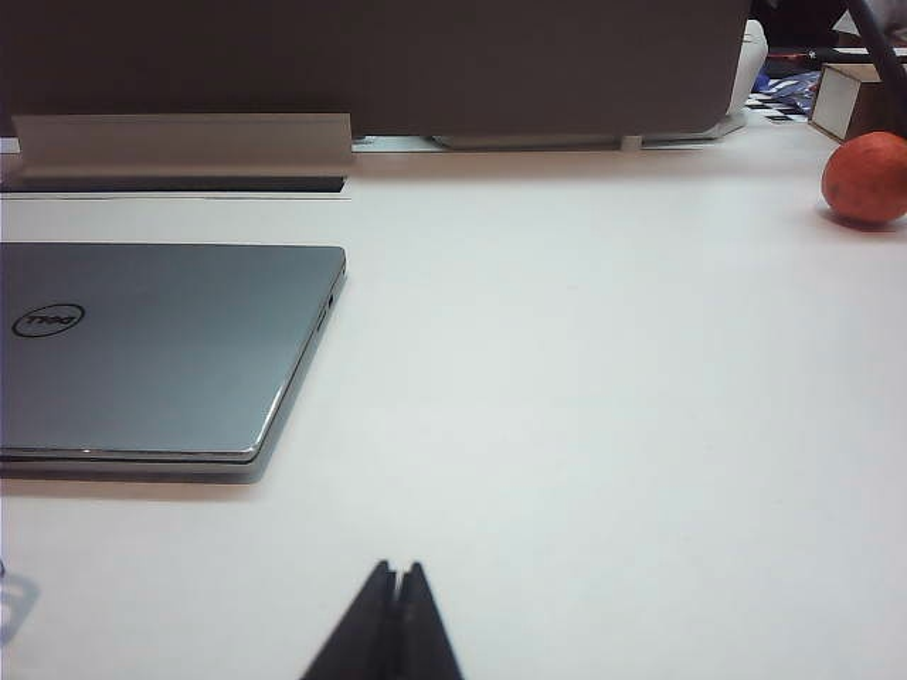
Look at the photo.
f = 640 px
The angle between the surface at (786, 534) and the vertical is 90 deg.
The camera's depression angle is 33 deg.
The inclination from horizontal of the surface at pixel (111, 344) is 0 deg.
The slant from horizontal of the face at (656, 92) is 87 deg.
